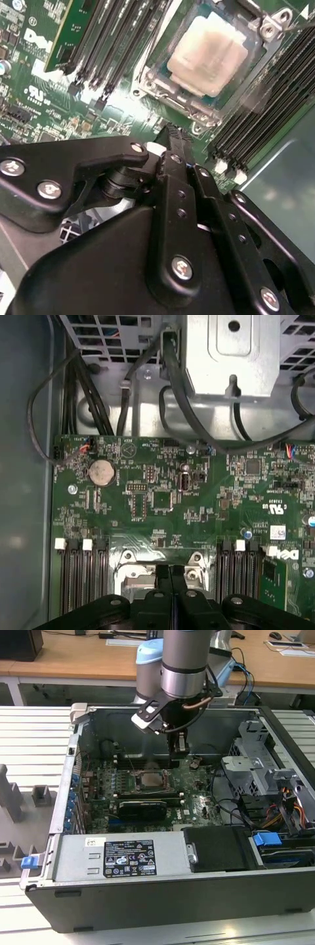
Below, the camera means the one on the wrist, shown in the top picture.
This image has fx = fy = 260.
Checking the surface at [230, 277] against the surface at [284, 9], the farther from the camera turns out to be the surface at [284, 9].
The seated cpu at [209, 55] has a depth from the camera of 171 millimetres.
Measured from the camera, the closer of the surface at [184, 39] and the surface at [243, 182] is the surface at [184, 39].
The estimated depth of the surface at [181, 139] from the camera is 154 millimetres.
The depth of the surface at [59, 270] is 55 millimetres.
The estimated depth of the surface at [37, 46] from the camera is 177 millimetres.
